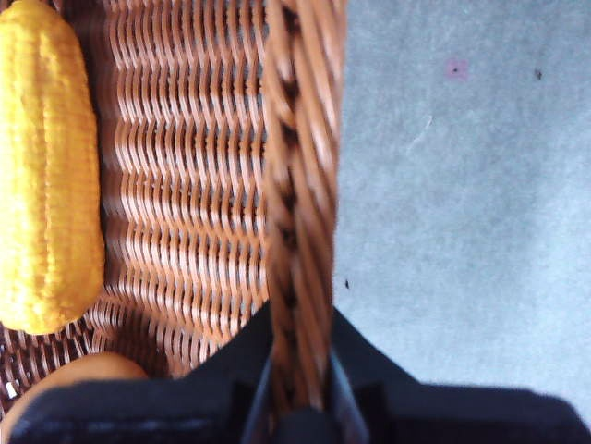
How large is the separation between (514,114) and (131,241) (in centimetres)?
19.3

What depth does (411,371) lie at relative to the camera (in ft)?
0.835

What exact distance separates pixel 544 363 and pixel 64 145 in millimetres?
258

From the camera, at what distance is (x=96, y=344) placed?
0.215 meters

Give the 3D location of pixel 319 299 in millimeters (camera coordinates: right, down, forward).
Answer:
(3, 17, 89)

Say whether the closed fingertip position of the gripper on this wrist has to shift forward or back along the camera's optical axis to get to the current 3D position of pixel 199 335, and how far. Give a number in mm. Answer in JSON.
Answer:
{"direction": "forward", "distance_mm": 56}

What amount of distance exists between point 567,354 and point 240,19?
22.5 cm

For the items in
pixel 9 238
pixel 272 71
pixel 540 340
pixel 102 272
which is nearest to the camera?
pixel 272 71

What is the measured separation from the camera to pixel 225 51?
15.7 centimetres

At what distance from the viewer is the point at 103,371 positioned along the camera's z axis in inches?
7.36

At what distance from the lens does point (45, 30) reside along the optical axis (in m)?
0.173

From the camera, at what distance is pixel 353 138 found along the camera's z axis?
0.238 m

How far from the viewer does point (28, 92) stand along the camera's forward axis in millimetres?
168

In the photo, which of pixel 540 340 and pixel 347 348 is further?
pixel 540 340

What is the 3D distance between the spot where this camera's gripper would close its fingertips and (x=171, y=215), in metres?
0.087

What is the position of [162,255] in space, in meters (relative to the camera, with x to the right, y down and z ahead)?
(-0.063, 0.016, 0.185)

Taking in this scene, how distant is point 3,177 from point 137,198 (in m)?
0.051

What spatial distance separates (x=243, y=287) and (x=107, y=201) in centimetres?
8.3

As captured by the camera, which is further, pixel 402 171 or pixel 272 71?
pixel 402 171

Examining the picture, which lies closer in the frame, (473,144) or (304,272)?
(304,272)

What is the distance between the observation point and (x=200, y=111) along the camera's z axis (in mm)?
165

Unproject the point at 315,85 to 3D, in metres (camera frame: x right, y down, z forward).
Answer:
(0.002, -0.026, 0.082)

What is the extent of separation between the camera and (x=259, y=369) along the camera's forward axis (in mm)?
83

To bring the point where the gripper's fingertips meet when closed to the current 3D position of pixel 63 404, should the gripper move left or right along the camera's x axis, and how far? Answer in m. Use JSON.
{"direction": "left", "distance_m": 0.031}

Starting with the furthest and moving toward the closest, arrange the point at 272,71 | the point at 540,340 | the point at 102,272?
the point at 540,340, the point at 102,272, the point at 272,71

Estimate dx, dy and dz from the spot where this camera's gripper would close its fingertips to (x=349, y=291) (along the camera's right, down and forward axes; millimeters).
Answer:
(28, 15, 137)

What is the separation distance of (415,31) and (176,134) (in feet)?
0.432
